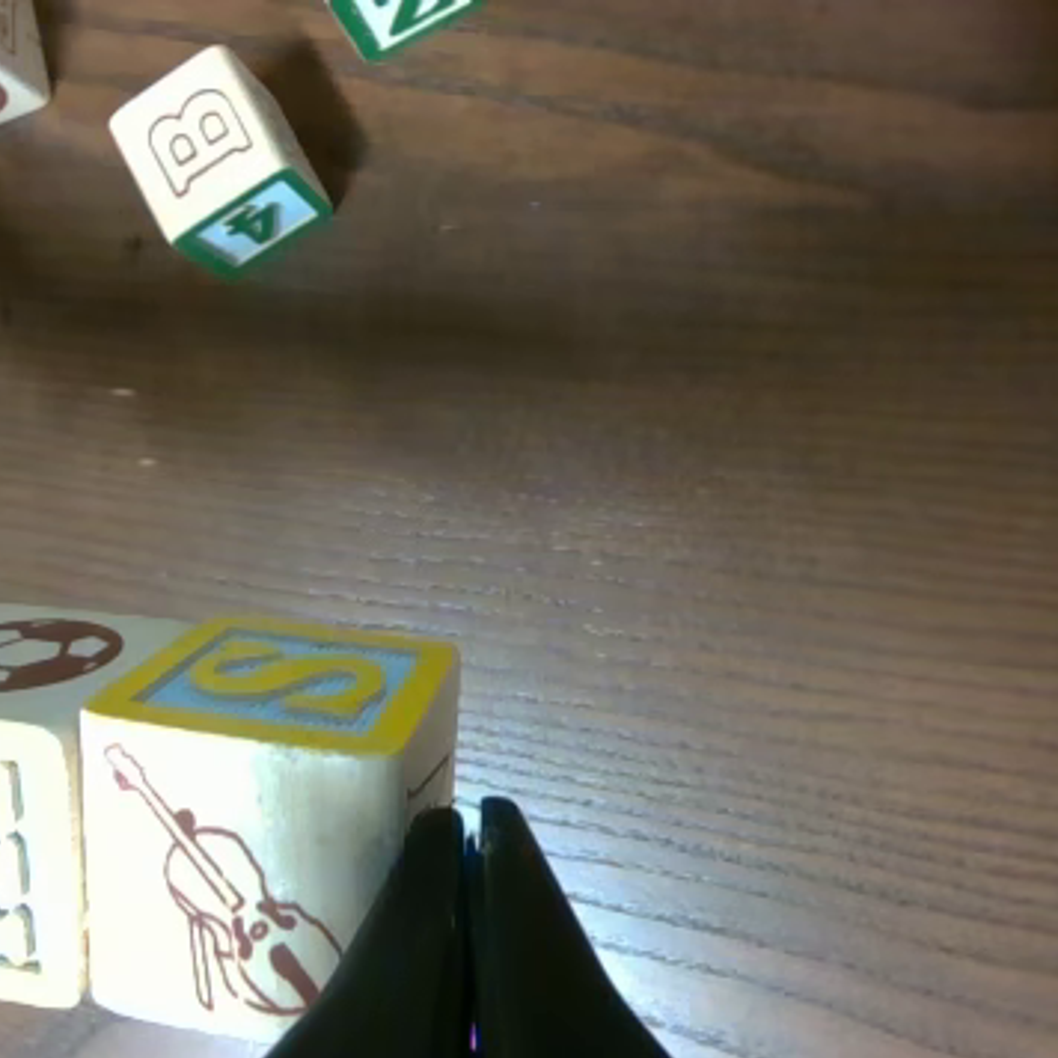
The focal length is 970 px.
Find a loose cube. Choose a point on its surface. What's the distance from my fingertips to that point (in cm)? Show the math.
Where the fingertips would meet: at (440, 885), depth ≈ 9.5 cm
Loose cube: at (224, 156), depth ≈ 18.7 cm
Forward = object depth − fingertip depth = 18.7 − 9.5 = 9.2 cm
Right of the fingertips ≈ -4.2 cm
Down from the fingertips ≈ -10.8 cm
Distance = √(forward² + right² + down²) = √(9.2² + (-4.2)² + (-10.8)²) = 14.8 cm
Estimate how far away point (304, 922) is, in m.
0.080
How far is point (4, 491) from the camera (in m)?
0.234
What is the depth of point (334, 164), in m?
0.215
